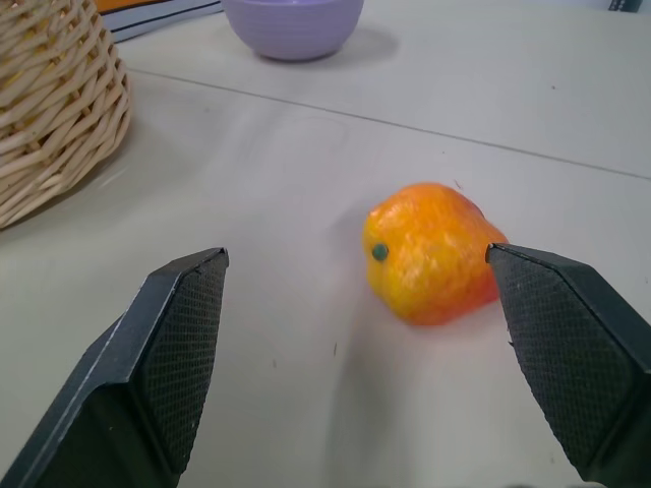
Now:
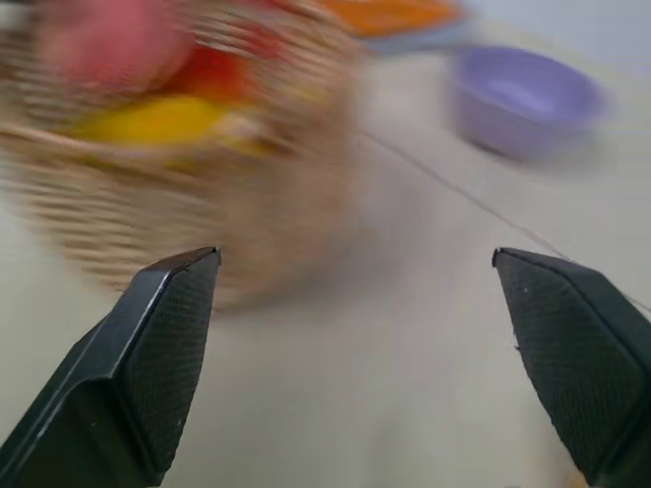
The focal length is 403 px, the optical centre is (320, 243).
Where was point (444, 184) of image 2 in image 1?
[240, 98]
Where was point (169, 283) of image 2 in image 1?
on the gripper
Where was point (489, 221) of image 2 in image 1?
[285, 113]
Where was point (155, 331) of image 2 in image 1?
on the gripper
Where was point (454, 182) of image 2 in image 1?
[250, 95]
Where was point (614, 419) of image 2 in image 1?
on the gripper
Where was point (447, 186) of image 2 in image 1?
[243, 99]
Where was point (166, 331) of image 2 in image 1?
on the gripper
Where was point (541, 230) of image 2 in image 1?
[335, 108]
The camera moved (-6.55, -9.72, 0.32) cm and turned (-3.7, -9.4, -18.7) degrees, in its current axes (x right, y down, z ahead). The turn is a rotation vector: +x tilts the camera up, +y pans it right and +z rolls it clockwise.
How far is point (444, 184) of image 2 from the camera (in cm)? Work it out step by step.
In image 1: (240, 98)
Lens distortion: small
Corrected for the turn = (240, 98) rotated by (3.7, 9.4, 18.7) degrees = (360, 62)
Disparity in y = 62 - 184 = -122 px
Pixels from centre = 62 - 243 = -181 px
Depth = (focal length * move down - pixels from centre * move ahead) / disparity = (403 * (-9.72) - (-181) * 0.32) / (-122) = (-3917.16 - (-57.92)) / (-122) = -3859.24 / (-122) = 31.6 cm
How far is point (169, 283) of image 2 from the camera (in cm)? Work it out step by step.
In image 1: it moves with the camera, so can't triangulate
Depth ≈ 7.2 cm
